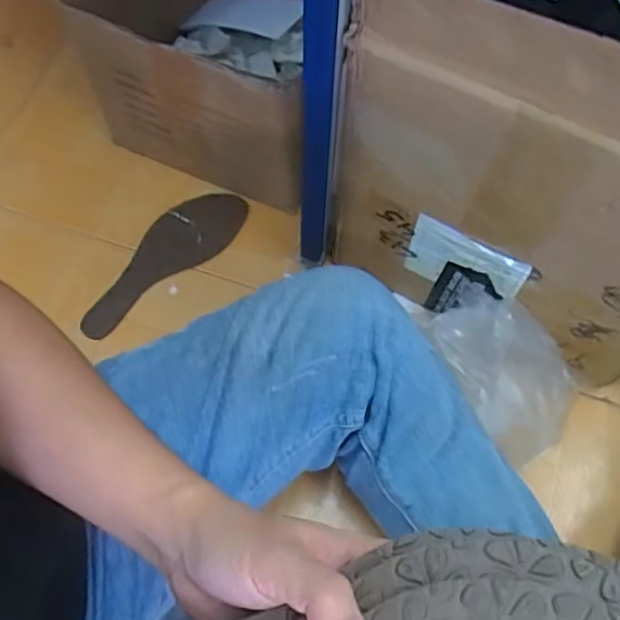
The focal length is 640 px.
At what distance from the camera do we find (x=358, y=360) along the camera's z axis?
0.49 m

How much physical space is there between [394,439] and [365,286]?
0.403ft

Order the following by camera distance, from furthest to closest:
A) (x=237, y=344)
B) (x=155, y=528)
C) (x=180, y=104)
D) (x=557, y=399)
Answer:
(x=180, y=104) → (x=557, y=399) → (x=237, y=344) → (x=155, y=528)

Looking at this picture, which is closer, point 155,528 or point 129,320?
point 155,528

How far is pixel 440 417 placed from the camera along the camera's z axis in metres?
0.52

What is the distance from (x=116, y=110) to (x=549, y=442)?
57.2 cm

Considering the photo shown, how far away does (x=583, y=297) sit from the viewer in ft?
1.76

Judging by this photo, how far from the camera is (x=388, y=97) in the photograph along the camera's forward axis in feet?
1.49

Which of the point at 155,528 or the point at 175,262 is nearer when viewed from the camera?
the point at 155,528

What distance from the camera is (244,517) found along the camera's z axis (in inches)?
12.21

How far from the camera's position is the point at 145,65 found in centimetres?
62.3

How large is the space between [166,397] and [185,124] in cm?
32.7

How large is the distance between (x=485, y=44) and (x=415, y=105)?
67mm

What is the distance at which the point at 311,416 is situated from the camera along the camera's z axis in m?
0.49

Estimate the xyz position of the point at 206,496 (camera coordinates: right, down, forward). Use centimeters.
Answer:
(-5.1, 9.3, 31.8)

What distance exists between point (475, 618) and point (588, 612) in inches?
1.70

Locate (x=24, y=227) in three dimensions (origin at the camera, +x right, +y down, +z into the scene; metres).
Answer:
(-0.332, -0.096, 0.747)

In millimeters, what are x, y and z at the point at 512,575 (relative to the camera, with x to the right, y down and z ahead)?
(82, 107, 259)

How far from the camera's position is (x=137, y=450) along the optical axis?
0.33 metres

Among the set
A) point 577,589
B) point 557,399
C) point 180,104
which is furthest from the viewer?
point 180,104

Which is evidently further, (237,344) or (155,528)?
(237,344)

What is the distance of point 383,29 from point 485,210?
0.17 metres

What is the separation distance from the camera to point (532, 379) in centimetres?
56.7
